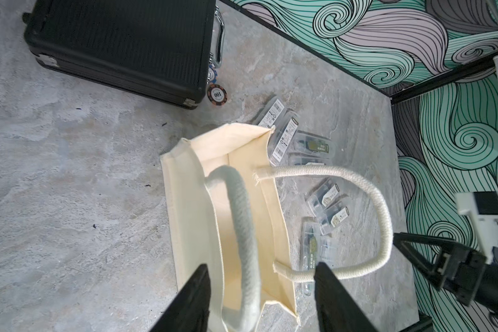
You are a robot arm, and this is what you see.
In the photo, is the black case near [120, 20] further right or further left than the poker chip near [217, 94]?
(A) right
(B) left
B
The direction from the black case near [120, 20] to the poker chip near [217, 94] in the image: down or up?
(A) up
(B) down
B
